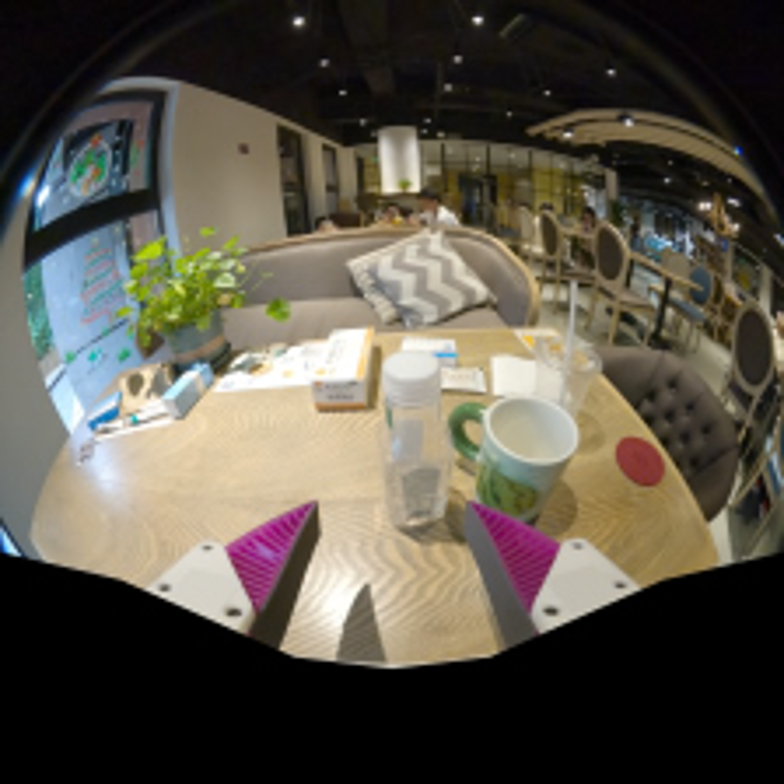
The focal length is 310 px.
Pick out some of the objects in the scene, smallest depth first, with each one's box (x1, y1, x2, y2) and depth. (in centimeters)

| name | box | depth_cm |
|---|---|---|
| clear plastic bottle | [382, 354, 452, 528] | 21.2 |
| white green mug | [448, 396, 578, 522] | 28.0 |
| clear drinking glass | [536, 336, 602, 416] | 29.6 |
| red round coaster | [616, 438, 665, 486] | 29.6 |
| white orange box | [312, 329, 374, 410] | 39.7 |
| green potted plant | [116, 234, 290, 368] | 42.2 |
| light blue box | [161, 371, 203, 416] | 42.5 |
| gray chevron pillow | [368, 231, 490, 329] | 115.3 |
| gray sofa | [224, 228, 539, 350] | 137.1 |

